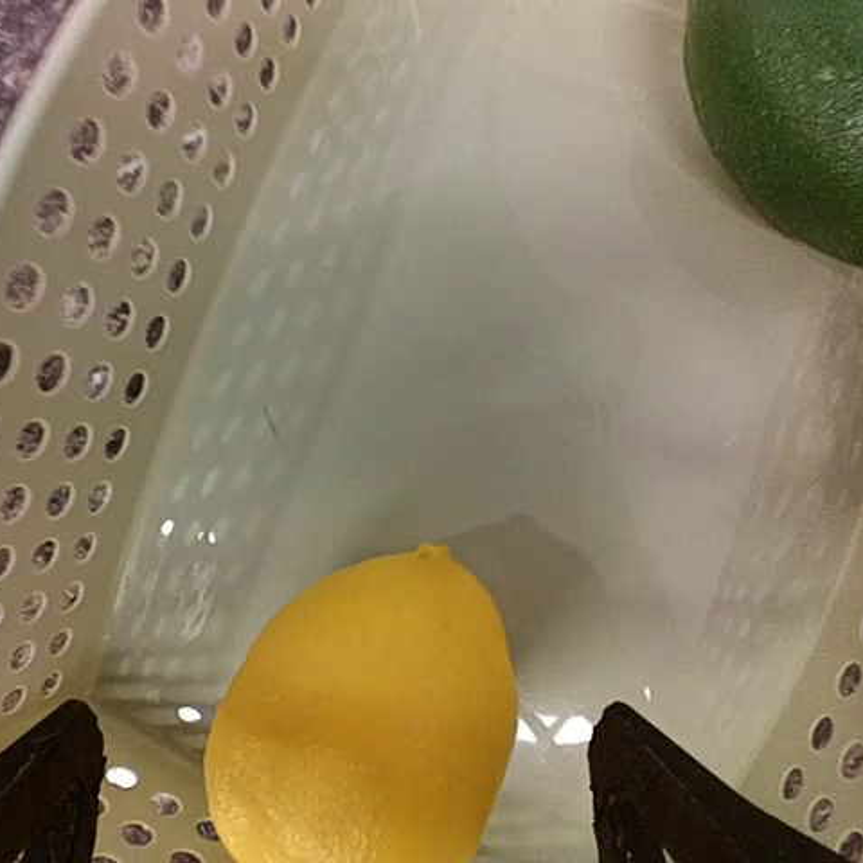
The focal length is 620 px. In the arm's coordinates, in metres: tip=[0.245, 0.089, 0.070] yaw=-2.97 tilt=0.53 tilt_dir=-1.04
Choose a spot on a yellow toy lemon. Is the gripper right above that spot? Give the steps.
Yellow toy lemon: at (362, 702)
Spot straight below the gripper: (353, 732)
Offset right in the image ≈ 0.001 m
Offset up in the image ≈ 0.005 m
Image right, in the arm's axes = (cos(yaw), sin(yaw)) = (cos(-2.97), sin(-2.97)) = (-0.985, -0.171)
Image up, in the arm's axes = (-sin(yaw), cos(yaw)) = (0.171, -0.985)
Move = offset right · image right + offset up · image up = 0.001 · (-0.985, -0.171) + 0.005 · (0.171, -0.985) = (0.000, -0.005) m
Target = tip + move = (0.245, 0.089) + (0.000, -0.005) = (0.245, 0.084) m
Length of the move = √(0.000² + (-0.005)²) = 0.005 m
Lined up (within 0.02 m)? 0.005 < 0.02, so yes
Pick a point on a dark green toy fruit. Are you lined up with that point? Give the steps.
Dark green toy fruit: at (820, 126)
Spot straight below the gripper: (353, 732)
Offset right in the image ≈ 0.098 m
Offset up in the image ≈ 0.113 m
Image right, in the arm's axes = (cos(yaw), sin(yaw)) = (cos(-2.97), sin(-2.97)) = (-0.985, -0.171)
Image up, in the arm's axes = (-sin(yaw), cos(yaw)) = (0.171, -0.985)
Move = offset right · image right + offset up · image up = 0.098 · (-0.985, -0.171) + 0.113 · (0.171, -0.985) = (-0.077, -0.128) m
Target = tip + move = (0.245, 0.089) + (-0.077, -0.128) = (0.168, -0.039) m
Length of the move = √((-0.077)² + (-0.128)²) = 0.149 m
Lined up (within 0.02 m)? 0.149 ≥ 0.02, so no
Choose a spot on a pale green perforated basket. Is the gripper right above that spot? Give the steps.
Pale green perforated basket: at (56, 360)
Spot straight below the gripper: (353, 732)
Offset right in the image ≈ -0.061 m
Offset up in the image ≈ 0.067 m
Image right, in the arm's axes = (cos(yaw), sin(yaw)) = (cos(-2.97), sin(-2.97)) = (-0.985, -0.171)
Image up, in the arm's axes = (-sin(yaw), cos(yaw)) = (0.171, -0.985)
Move = offset right · image right + offset up · image up = -0.061 · (-0.985, -0.171) + 0.067 · (0.171, -0.985) = (0.072, -0.056) m
Target = tip + move = (0.245, 0.089) + (0.072, -0.056) = (0.317, 0.033) m
Length of the move = √(0.072² + (-0.056)²) = 0.091 m
Lined up (within 0.02 m)? 0.091 ≥ 0.02, so no
